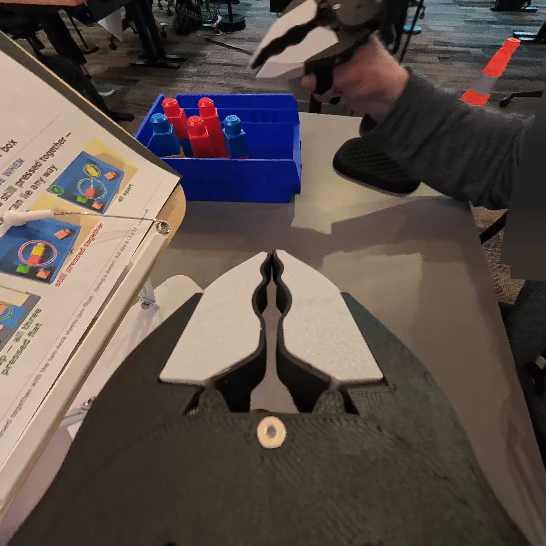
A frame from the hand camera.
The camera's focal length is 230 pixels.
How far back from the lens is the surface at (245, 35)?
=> 290.7 centimetres
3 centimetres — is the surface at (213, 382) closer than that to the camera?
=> no
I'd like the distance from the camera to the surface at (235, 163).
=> 37.0 centimetres
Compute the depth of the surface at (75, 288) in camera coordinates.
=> 16.1 centimetres
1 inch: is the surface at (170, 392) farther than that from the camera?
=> yes
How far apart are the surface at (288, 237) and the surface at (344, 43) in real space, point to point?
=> 25.3 centimetres
